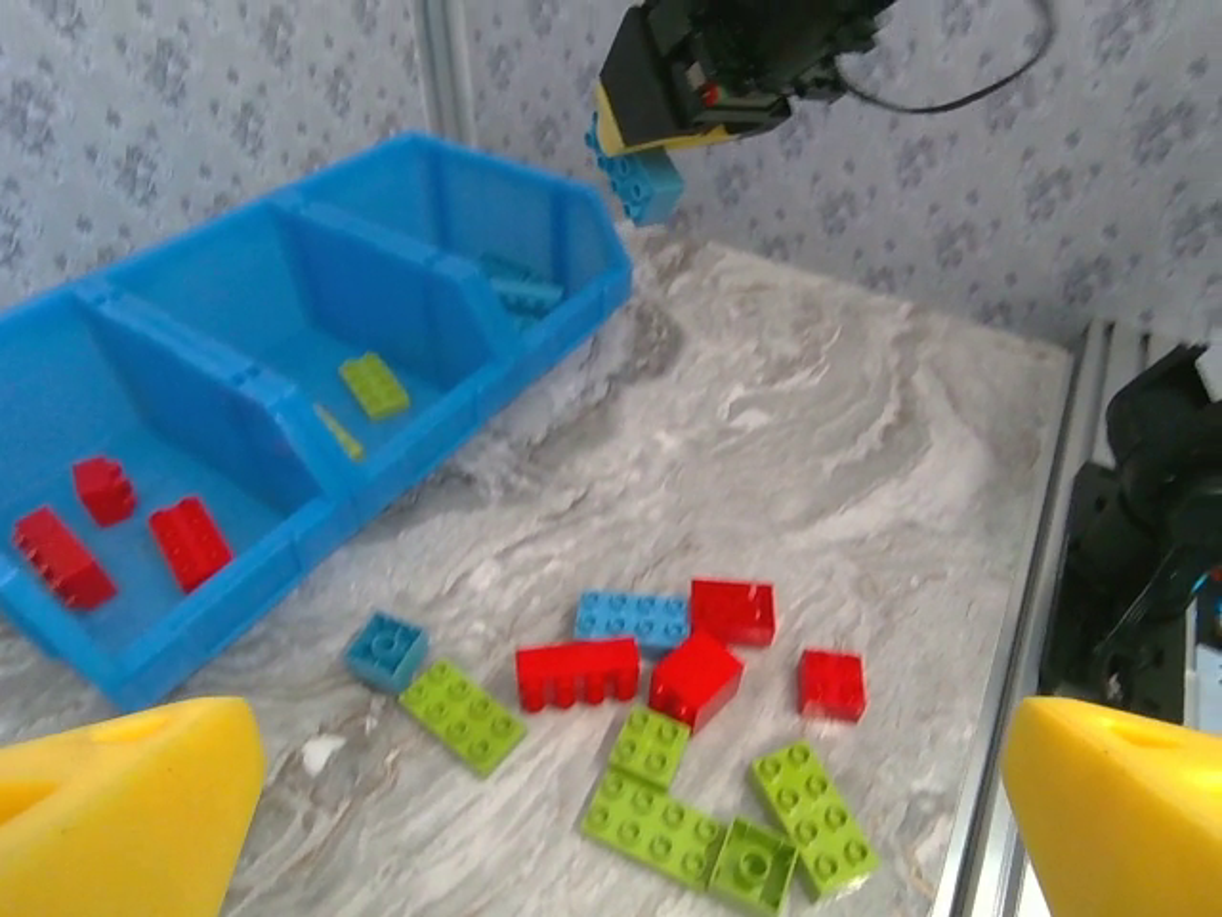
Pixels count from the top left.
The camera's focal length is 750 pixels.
### If this photo is mirrored horizontally, which side of the lime brick at (634, 820) will the green brick at (443, 698) be on, left or right?
right

### In image pixels, stepping by dx = x of the green brick at (443, 698) minus x of the blue brick at (655, 619) moves you which way, left or right?
left

### If the robot grabbed at the view's centre and missed the blue bin at (184, 363), on which side of the blue bin at (184, 363) did that attempt land, left or right?
right

